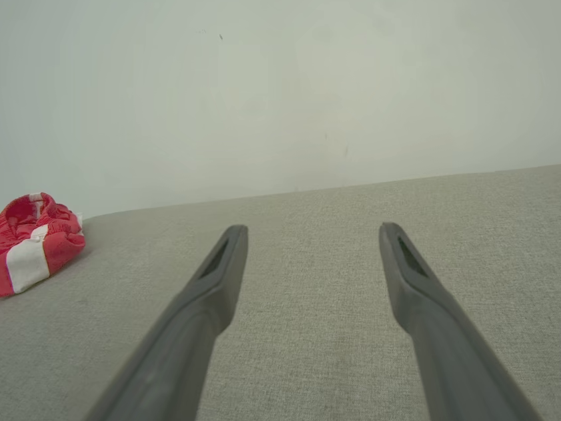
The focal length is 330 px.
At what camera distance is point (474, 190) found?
352mm

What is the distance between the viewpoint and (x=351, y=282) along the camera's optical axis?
0.881ft

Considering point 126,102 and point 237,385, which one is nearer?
point 237,385

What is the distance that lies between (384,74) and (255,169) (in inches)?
12.53

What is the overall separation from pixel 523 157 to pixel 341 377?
54.0 cm

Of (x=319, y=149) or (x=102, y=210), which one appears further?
(x=102, y=210)

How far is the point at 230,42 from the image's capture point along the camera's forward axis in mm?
614

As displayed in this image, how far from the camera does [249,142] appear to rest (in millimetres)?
688

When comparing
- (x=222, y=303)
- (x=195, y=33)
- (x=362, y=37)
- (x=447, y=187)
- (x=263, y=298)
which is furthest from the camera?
(x=195, y=33)

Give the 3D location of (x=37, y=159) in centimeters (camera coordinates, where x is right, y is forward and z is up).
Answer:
(-61.9, 91.7, 12.9)

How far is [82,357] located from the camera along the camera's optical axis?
29.0 centimetres

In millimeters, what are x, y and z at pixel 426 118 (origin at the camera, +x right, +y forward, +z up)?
(256, 552, 163)

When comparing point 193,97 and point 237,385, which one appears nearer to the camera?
point 237,385

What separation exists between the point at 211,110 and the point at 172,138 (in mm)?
122

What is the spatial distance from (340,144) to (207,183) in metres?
0.32

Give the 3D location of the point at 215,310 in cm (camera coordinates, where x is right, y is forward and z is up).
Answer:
(-1.7, 8.8, -2.7)

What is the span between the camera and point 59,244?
17.55 inches

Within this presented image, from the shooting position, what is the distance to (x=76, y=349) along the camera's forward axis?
0.991ft

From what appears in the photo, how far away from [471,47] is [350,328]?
0.50 meters

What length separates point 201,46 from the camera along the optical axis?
2.086 ft

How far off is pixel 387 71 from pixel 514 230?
0.38 m

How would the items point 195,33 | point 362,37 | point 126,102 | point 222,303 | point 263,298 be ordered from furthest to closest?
point 126,102 → point 195,33 → point 362,37 → point 263,298 → point 222,303

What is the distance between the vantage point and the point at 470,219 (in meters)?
0.30
